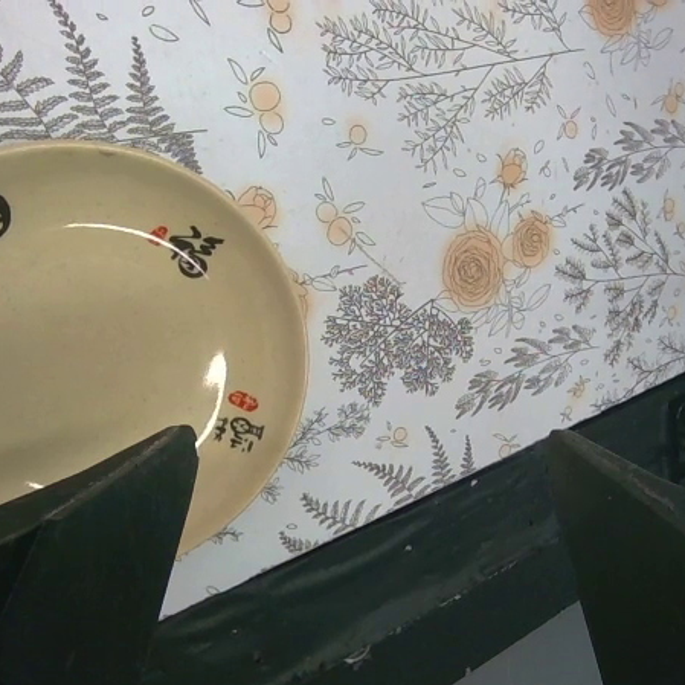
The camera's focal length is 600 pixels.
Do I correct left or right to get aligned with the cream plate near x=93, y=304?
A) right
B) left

B

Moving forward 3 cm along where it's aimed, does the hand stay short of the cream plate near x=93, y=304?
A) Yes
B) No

A

